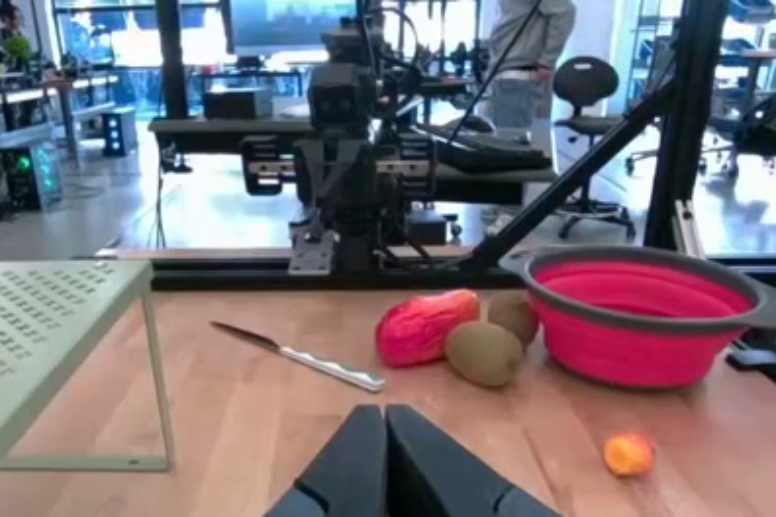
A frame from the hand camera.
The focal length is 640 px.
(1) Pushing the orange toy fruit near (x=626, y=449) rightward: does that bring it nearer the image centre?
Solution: no
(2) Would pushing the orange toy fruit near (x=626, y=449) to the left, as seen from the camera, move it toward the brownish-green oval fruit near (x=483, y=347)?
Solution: yes
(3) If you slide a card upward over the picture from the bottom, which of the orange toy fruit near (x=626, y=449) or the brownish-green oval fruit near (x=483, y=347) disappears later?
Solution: the brownish-green oval fruit
